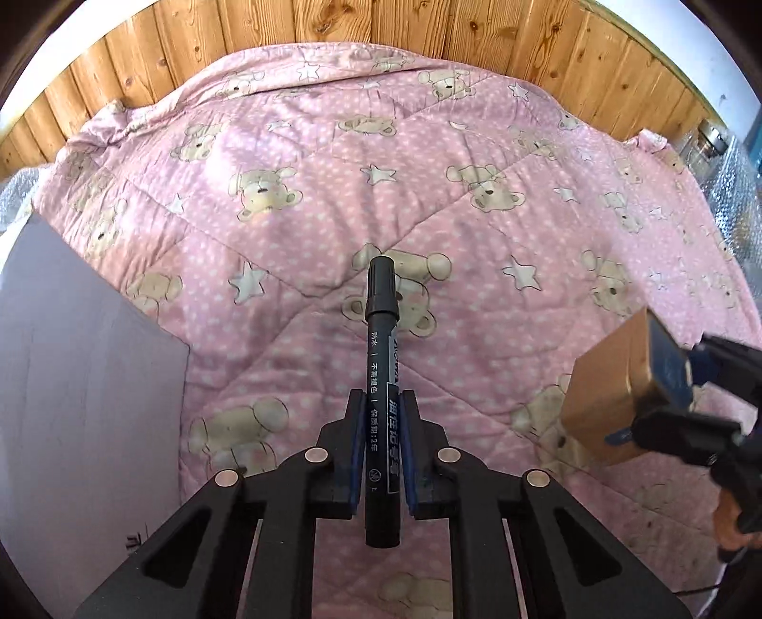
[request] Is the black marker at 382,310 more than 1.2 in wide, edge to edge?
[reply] No
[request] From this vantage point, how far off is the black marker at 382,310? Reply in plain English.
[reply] The range from the camera to the black marker at 382,310 is 13.1 cm.
